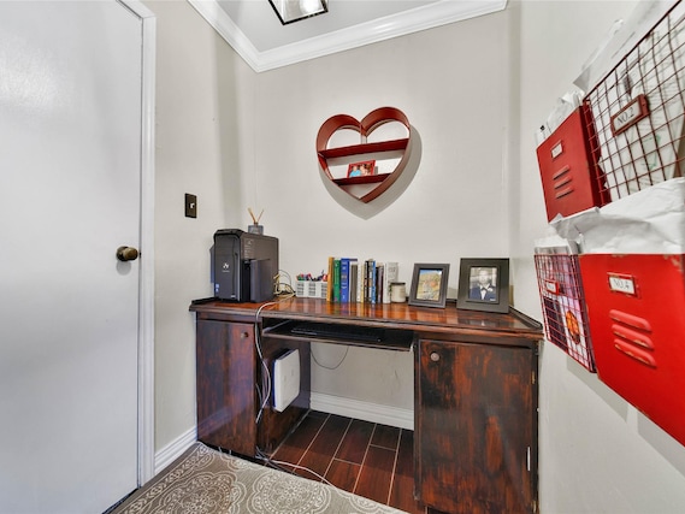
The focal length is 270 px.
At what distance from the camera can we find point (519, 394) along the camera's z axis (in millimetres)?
1019

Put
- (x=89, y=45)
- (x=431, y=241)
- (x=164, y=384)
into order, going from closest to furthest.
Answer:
(x=89, y=45)
(x=164, y=384)
(x=431, y=241)

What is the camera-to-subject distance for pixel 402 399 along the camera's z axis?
1.71 meters

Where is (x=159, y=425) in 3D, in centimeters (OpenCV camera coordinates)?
(-92, 85, 132)

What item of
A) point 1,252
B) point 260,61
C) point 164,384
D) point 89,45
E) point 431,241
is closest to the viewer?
point 1,252

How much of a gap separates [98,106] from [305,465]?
1940mm

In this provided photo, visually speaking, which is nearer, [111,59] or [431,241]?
[111,59]

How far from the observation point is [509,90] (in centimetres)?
154

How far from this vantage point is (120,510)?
1119 millimetres

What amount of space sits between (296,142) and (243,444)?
1.94m

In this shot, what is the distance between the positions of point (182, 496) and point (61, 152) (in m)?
1.52

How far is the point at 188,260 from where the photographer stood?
151cm

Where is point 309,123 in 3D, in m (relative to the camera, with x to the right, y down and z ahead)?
(-0.24, -0.98, 1.96)

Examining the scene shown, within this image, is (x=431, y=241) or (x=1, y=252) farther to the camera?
(x=431, y=241)

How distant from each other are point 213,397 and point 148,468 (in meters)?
0.38

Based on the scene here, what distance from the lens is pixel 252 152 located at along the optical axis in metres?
2.05

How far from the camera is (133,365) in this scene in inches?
48.3

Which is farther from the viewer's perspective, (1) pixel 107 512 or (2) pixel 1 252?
(1) pixel 107 512

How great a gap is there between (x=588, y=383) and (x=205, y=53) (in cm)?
239

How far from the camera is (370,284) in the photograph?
5.39 feet

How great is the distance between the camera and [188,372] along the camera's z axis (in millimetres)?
1471

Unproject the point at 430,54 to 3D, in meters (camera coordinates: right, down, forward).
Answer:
(0.55, -1.28, 1.70)

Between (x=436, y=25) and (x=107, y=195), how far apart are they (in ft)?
6.77
